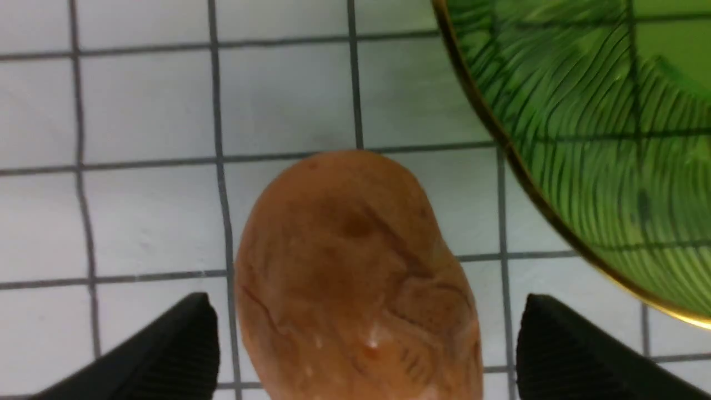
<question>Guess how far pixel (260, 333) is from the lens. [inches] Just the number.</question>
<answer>5.1</answer>
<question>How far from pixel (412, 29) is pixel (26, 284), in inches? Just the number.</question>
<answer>6.4</answer>
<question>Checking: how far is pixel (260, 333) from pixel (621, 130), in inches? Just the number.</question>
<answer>5.5</answer>
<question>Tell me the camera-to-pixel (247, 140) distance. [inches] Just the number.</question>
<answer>6.9</answer>
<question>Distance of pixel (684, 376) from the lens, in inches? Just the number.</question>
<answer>7.0</answer>
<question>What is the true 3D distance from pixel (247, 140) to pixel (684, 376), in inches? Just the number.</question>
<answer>6.9</answer>
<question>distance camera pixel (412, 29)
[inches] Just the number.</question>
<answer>7.0</answer>
